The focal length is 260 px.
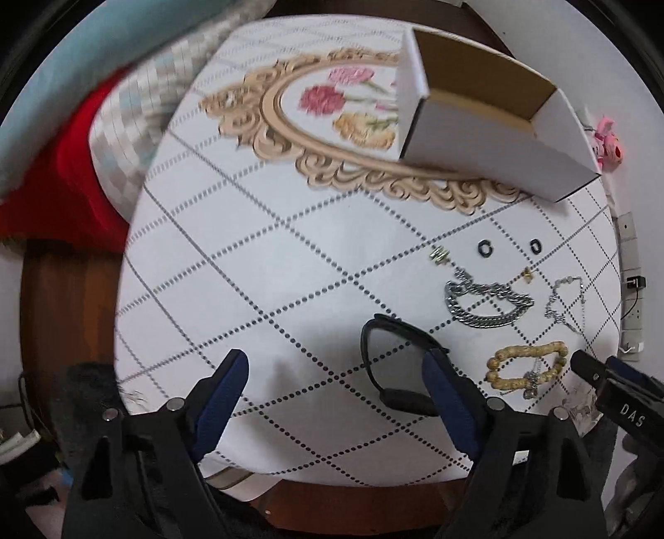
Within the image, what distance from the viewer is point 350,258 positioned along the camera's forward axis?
17.3cm

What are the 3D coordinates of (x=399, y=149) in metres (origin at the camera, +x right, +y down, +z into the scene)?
(0.053, -0.108, 0.183)

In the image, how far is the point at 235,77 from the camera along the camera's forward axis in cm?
20.2

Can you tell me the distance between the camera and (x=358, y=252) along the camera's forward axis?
173mm

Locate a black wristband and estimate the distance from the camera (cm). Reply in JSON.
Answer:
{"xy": [404, 400], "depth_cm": 15.1}

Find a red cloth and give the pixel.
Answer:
(62, 186)

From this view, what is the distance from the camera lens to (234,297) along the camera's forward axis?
17.0cm

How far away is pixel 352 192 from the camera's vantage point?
180 millimetres

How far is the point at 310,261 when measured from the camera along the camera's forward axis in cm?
17.3

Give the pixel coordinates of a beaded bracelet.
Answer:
(527,352)

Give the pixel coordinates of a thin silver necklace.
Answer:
(564, 298)

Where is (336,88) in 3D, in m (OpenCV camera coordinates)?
(0.002, -0.188, 0.196)

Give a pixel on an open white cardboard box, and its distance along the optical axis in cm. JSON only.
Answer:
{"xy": [489, 137], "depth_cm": 13.0}

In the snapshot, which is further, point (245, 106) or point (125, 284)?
point (245, 106)

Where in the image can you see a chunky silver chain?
[485, 302]

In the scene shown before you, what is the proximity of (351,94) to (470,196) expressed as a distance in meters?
0.145

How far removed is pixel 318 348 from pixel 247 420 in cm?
7.8

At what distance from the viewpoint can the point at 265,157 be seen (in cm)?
18.5

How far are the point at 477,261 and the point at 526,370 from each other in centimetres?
10.5

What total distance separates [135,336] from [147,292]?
0.041 m

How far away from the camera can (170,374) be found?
163 millimetres

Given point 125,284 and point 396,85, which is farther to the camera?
point 396,85
